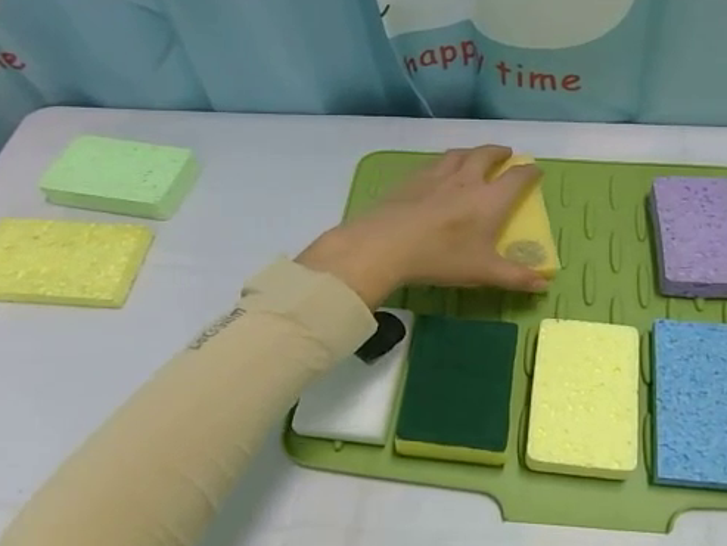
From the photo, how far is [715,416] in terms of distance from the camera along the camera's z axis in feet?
1.358

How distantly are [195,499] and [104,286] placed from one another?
0.959 ft

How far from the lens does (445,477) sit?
449 millimetres

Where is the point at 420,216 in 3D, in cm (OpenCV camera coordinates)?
(3.4, -3.7, 41.1)

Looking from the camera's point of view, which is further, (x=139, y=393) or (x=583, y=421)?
(x=583, y=421)

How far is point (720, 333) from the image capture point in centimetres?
44.6

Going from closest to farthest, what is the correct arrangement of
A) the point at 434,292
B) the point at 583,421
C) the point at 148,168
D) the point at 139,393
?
the point at 139,393 < the point at 583,421 < the point at 434,292 < the point at 148,168

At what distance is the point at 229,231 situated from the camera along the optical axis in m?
0.639

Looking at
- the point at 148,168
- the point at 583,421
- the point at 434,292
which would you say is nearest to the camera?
the point at 583,421

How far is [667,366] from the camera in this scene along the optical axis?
0.441 meters

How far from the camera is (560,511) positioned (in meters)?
0.424

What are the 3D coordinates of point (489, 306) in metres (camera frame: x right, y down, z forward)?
(0.093, 0.027, 0.513)

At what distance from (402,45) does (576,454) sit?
1.270ft

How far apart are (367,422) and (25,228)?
336 millimetres

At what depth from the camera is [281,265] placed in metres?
0.380

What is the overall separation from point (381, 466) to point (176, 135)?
1.244 ft

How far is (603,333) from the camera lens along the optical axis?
1.483 feet

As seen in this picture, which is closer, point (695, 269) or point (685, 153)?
point (695, 269)

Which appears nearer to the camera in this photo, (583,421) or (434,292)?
(583,421)

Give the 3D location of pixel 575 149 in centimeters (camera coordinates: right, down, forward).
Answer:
(17.9, -11.7, 57.2)

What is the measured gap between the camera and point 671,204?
50.3 cm

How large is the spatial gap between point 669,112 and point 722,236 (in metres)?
0.170

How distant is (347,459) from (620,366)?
19.0cm
